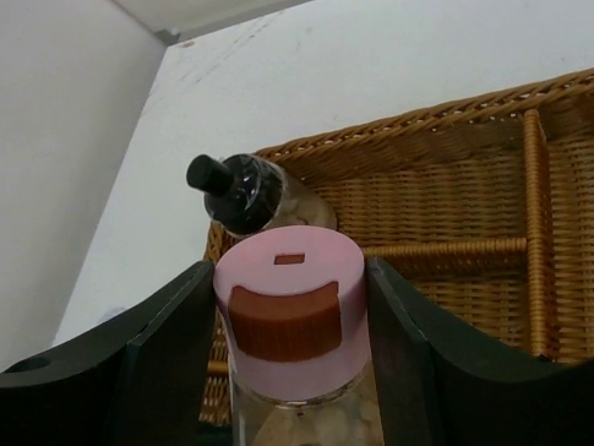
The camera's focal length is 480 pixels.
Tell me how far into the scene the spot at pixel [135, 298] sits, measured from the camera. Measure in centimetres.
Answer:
57 cm
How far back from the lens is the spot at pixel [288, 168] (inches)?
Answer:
17 in
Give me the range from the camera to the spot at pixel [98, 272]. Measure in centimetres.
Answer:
64 cm
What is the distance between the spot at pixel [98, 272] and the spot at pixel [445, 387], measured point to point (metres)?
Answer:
0.65 m
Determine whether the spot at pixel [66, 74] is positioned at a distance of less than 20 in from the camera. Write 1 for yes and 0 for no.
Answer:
0
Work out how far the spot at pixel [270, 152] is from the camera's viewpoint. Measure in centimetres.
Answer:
43 cm
